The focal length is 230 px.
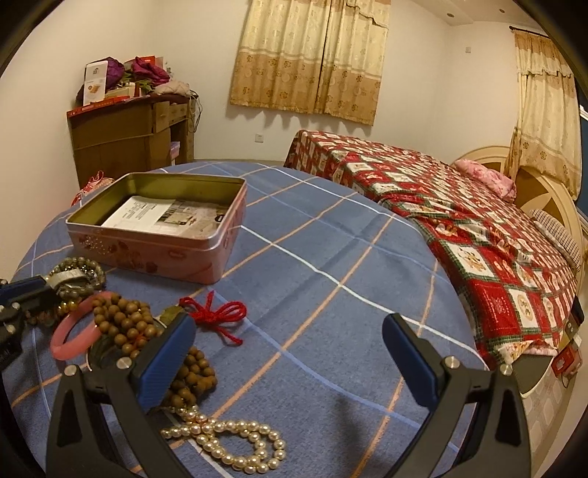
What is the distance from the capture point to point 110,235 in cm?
16.5

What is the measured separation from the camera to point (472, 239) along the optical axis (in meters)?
0.334

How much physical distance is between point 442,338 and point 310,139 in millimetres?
1147

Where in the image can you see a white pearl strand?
[235, 441]

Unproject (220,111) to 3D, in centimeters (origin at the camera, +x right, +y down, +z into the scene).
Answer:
(-66.1, -137.8, 184.8)

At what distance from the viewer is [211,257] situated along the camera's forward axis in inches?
7.10

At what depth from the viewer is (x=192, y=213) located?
288 millimetres

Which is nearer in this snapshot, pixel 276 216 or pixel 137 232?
pixel 137 232

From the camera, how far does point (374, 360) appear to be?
149mm

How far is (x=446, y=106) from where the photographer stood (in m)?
1.851

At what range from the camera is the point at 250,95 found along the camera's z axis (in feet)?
5.754

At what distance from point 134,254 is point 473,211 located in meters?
0.877

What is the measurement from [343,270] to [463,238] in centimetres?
30.8

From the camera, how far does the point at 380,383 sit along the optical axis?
0.133 meters

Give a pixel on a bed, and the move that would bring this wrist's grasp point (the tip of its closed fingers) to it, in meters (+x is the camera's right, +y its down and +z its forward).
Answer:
(459, 221), offset (0.370, -0.100, 0.247)

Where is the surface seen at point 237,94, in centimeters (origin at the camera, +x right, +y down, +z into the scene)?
(-46.7, -148.2, 172.5)

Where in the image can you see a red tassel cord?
[217,316]

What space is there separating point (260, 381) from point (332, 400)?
0.050 m

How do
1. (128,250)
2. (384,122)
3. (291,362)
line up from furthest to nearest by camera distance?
(384,122)
(128,250)
(291,362)

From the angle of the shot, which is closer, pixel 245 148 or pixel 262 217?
pixel 262 217
